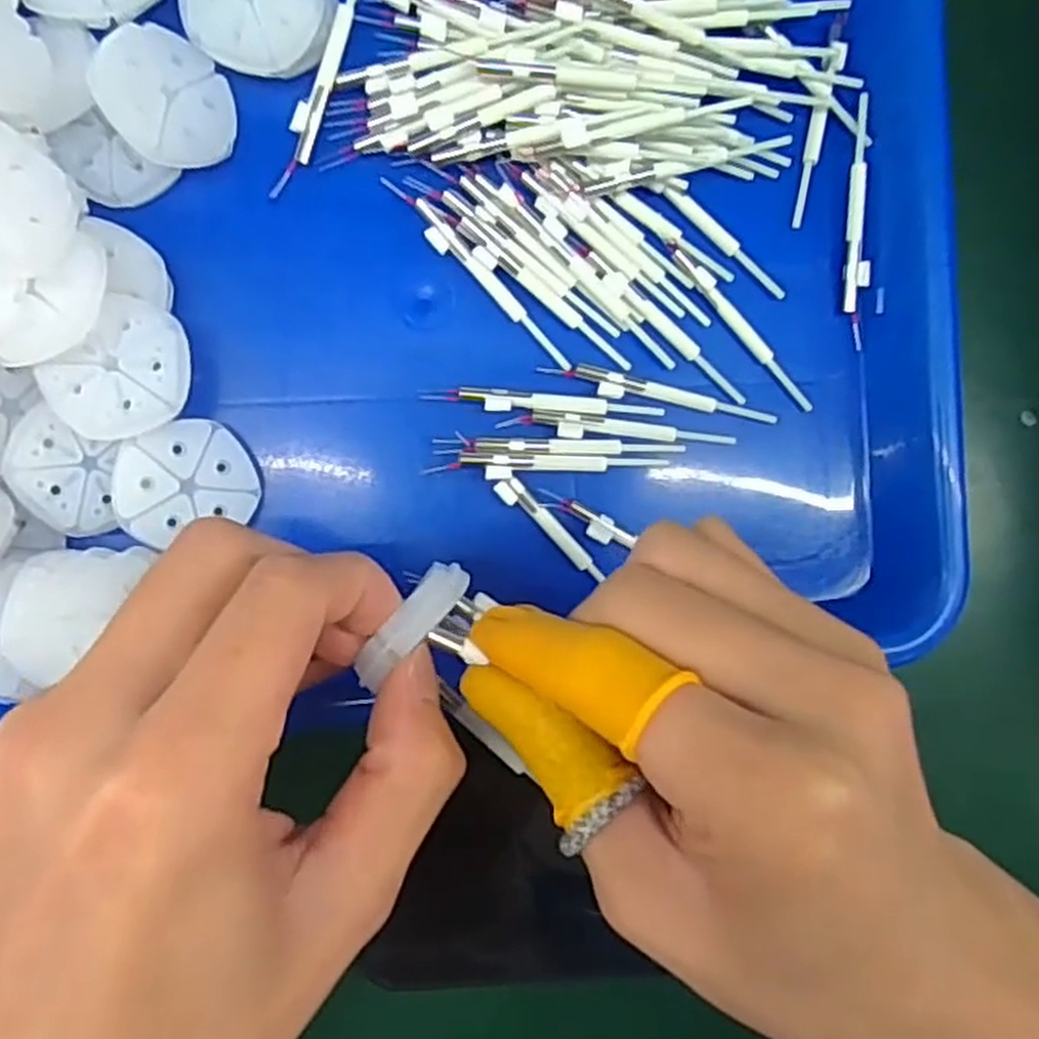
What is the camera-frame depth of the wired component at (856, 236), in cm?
27.2
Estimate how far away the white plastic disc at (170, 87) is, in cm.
23.0
